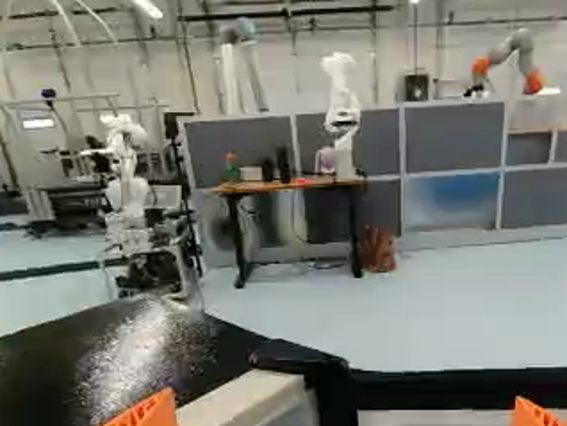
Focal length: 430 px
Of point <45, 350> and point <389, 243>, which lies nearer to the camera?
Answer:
Point <45, 350>
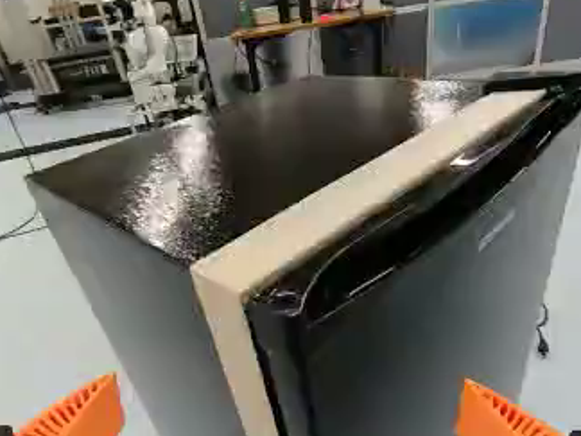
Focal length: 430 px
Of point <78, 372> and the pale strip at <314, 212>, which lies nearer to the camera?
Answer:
The pale strip at <314, 212>
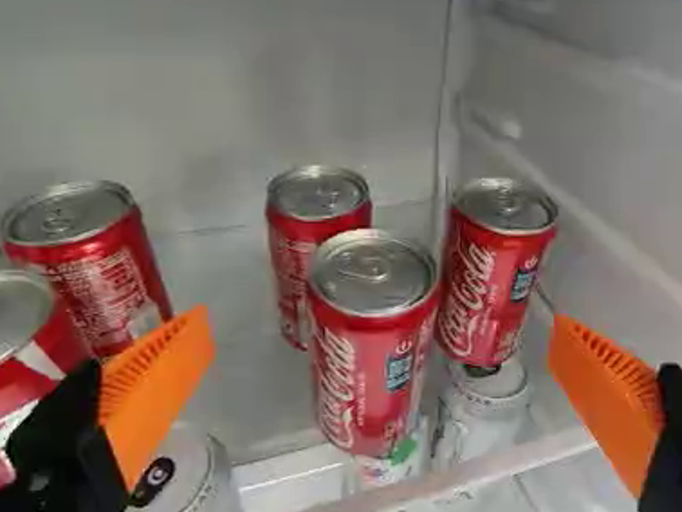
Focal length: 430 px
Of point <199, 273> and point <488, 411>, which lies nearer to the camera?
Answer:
Point <488, 411>
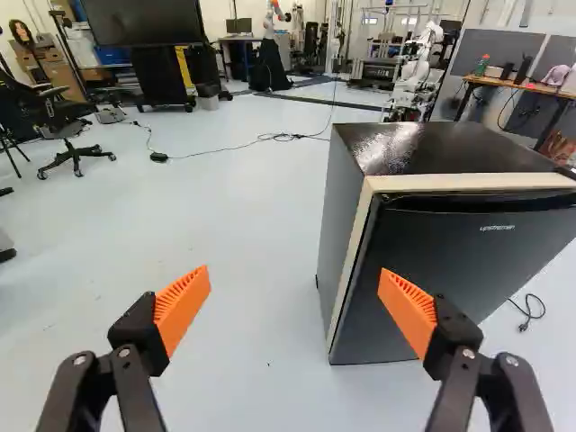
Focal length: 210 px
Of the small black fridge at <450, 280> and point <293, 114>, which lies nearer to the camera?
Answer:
The small black fridge at <450, 280>
